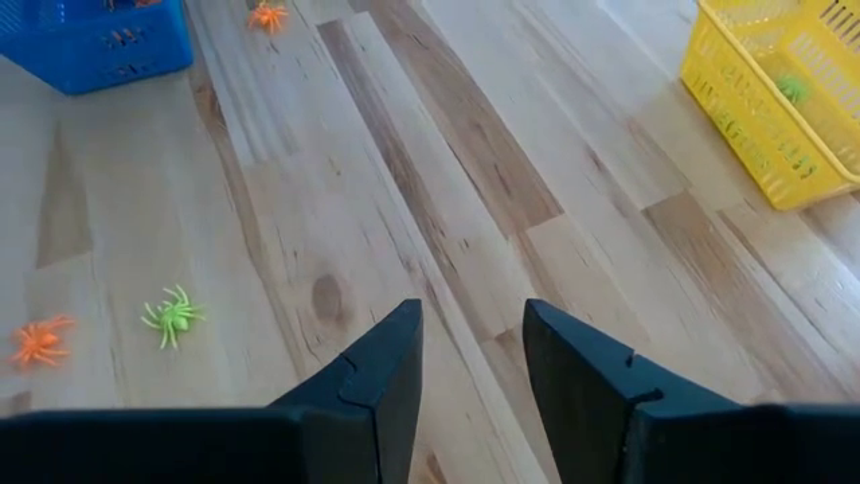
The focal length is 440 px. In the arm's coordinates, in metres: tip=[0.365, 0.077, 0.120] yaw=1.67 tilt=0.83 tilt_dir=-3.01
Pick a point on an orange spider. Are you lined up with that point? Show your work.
Orange spider: pixel (36, 338)
Where the gripper would land, going straight down: (467, 393)
Error right in the image ~ -0.233 m
Error up in the image ~ 0.025 m
Image right, in the arm's axes = (cos(yaw), sin(yaw)) = (cos(1.67), sin(1.67)) = (-0.099, 0.995)
Image up, in the arm's axes = (-sin(yaw), cos(yaw)) = (-0.995, -0.099)
Move = error right * image right + error up * image up = -0.233 * (-0.099, 0.995) + 0.025 * (-0.995, -0.099) = (-0.002, -0.234) m
Goal = tip + move = (0.365, 0.077) + (-0.002, -0.234) = (0.363, -0.157) m
Distance to move = sqrt((-0.002)**2 + (-0.234)**2) = 0.234 m
Lined up (within 0.02 m)? 0.234 >= 0.02, so no
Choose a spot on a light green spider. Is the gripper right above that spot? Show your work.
Light green spider: pixel (175, 315)
Where the gripper would land, going straight down: (467, 393)
Error right in the image ~ -0.161 m
Error up in the image ~ 0.039 m
Image right, in the arm's axes = (cos(yaw), sin(yaw)) = (cos(1.67), sin(1.67)) = (-0.099, 0.995)
Image up, in the arm's axes = (-sin(yaw), cos(yaw)) = (-0.995, -0.099)
Move = error right * image right + error up * image up = -0.161 * (-0.099, 0.995) + 0.039 * (-0.995, -0.099) = (-0.023, -0.164) m
Goal = tip + move = (0.365, 0.077) + (-0.023, -0.164) = (0.342, -0.087) m
Distance to move = sqrt((-0.023)**2 + (-0.164)**2) = 0.166 m
Lined up (within 0.02 m)? 0.166 >= 0.02, so no
